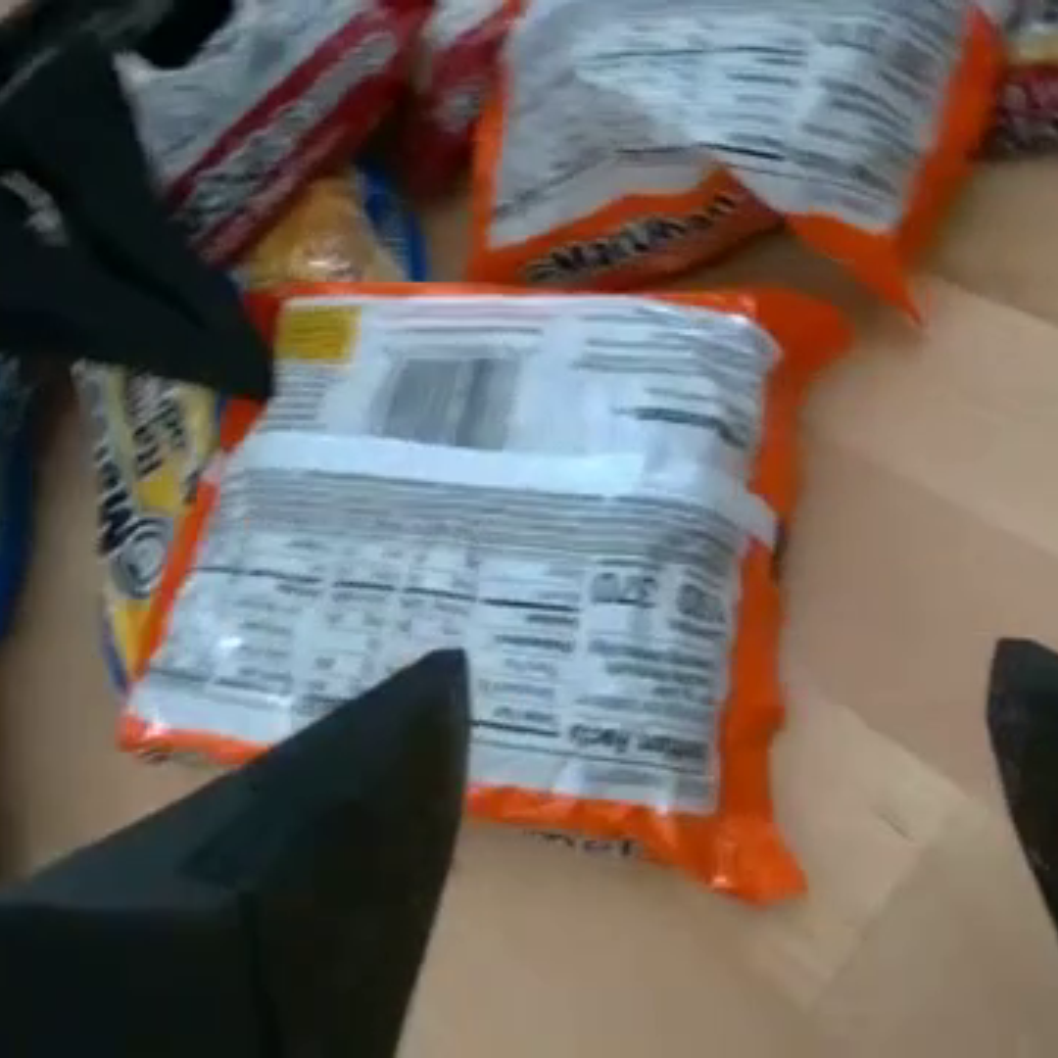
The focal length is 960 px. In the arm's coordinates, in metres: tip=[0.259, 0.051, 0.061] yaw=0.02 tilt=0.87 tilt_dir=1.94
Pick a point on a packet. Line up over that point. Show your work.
Packet: pixel (697, 121)
Where the gripper would land: (861, 799)
Error right in the image: about -0.013 m
Error up in the image: about 0.136 m
Image right, in the arm's axes = (cos(yaw), sin(yaw)) = (cos(0.02), sin(0.02)) = (1.000, 0.020)
Image up, in the arm's axes = (-sin(yaw), cos(yaw)) = (-0.020, 1.000)
Move = error right * image right + error up * image up = -0.013 * (1.000, 0.020) + 0.136 * (-0.020, 1.000) = (-0.016, 0.136) m
New position = tip + move = (0.259, 0.051) + (-0.016, 0.136) = (0.243, 0.187) m
Distance to move = sqrt((-0.016)^2 + 0.136^2) = 0.137 m
Lined up before the move (within 0.02 m)? 0.137 >= 0.02, so no
